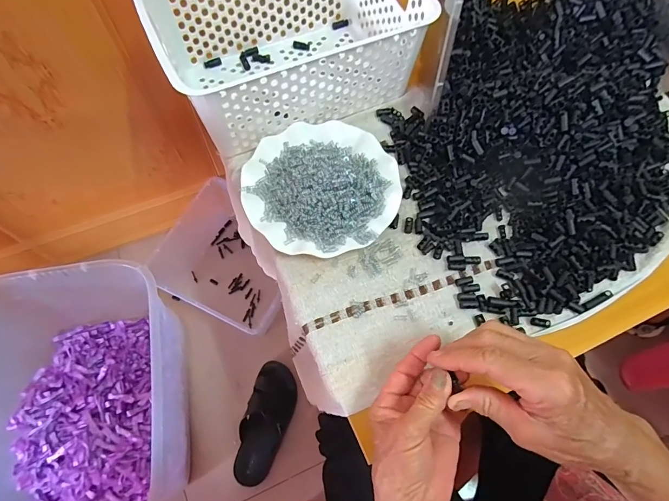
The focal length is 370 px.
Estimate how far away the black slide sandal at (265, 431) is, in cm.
81.2
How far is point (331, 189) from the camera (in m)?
0.409
